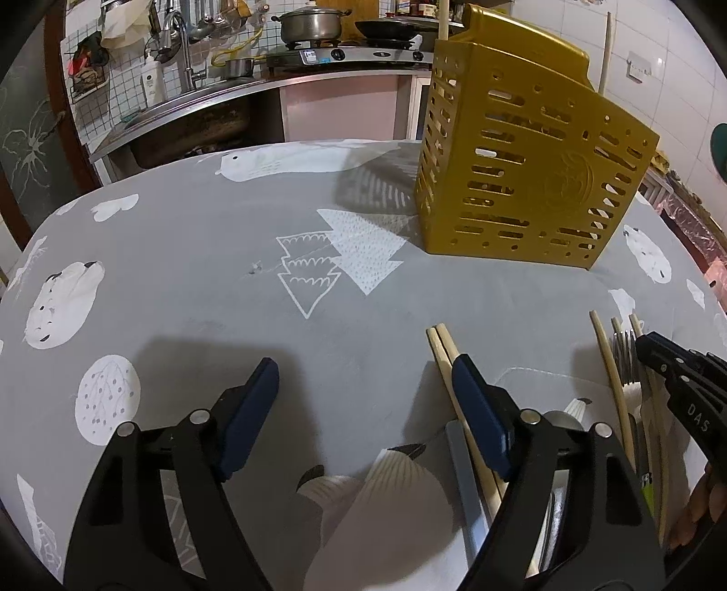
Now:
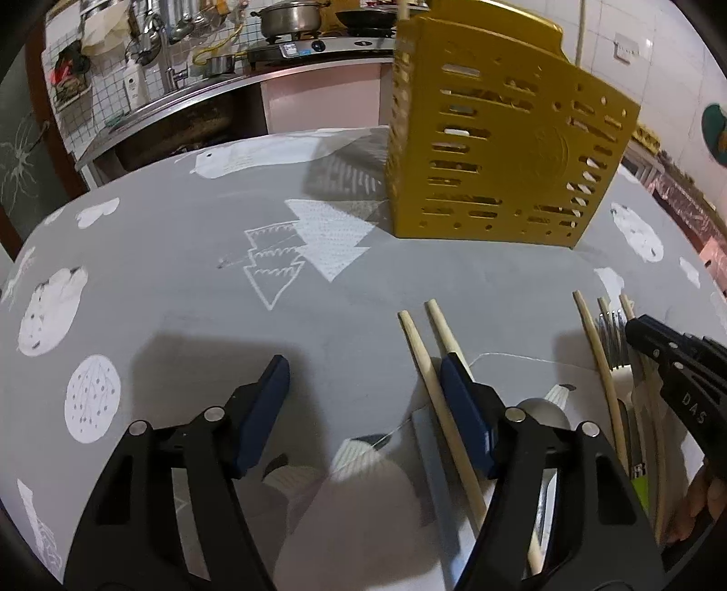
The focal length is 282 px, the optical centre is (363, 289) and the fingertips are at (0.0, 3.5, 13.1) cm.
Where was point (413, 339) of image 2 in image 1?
[440, 355]
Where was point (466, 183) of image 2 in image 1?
[498, 204]
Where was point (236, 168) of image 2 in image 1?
[262, 173]
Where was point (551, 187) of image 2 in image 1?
[575, 211]
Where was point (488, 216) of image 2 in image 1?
[515, 237]
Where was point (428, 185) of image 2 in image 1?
[463, 205]
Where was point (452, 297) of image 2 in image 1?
[478, 316]
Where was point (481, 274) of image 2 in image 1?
[506, 294]
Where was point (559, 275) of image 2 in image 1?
[576, 296]
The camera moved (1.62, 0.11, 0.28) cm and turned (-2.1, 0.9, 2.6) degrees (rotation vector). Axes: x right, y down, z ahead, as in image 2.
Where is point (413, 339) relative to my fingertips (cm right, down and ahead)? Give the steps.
Match in image 1: (440, 355)
Lens distortion: too large to triangulate
Depth by eye ≈ 12.7 cm
Right of the camera = (x − centre x) × depth ÷ focal length = (413 − 363) × 12.7 ÷ 282 = 2.3 cm
Down from the camera = (y − centre y) × depth ÷ focal length = (339 − 289) × 12.7 ÷ 282 = 2.3 cm
Offset = (right, down, depth) − fingertips = (2.3, 2.3, 12.7) − (0.0, 3.5, 13.1) = (2.3, -1.2, -0.4) cm
Between the fingers? maybe
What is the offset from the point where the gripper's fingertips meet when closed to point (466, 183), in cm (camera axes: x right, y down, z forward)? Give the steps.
Match in image 1: (498, 204)
Lens distortion: too large to triangulate
Depth by eye ≈ 14.2 cm
Right of the camera ≈ 5.7 cm
Down from the camera ≈ -5.9 cm
Offset = (right, down, depth) − fingertips = (5.7, -5.9, 14.2) − (0.0, 3.5, 13.1) = (5.7, -9.4, 1.1) cm
Between the fingers? no
